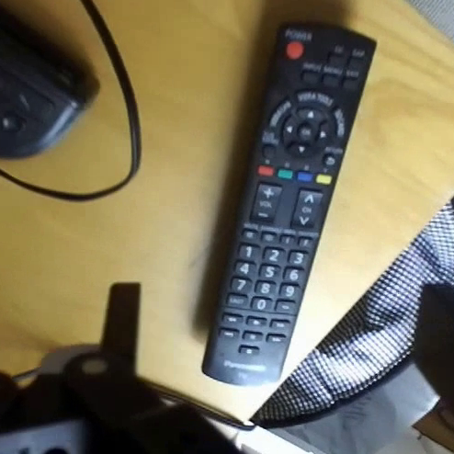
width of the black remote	5 centimetres
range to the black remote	37 centimetres
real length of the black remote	21 centimetres
